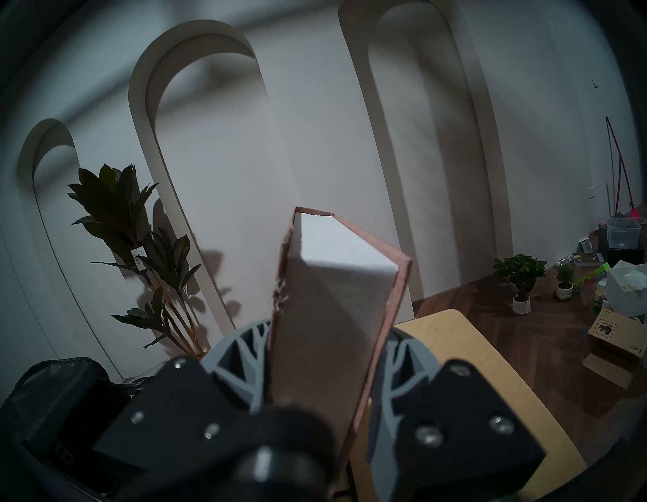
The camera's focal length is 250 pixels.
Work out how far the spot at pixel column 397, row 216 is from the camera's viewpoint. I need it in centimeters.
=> 165.2 cm
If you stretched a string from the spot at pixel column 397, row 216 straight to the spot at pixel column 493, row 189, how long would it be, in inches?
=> 27.7 in
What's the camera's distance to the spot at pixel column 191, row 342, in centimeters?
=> 158.4 cm
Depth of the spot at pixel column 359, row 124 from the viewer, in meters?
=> 1.315 m
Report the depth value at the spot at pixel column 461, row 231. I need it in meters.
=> 1.695 m
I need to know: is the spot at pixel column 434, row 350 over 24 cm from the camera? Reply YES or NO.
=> YES
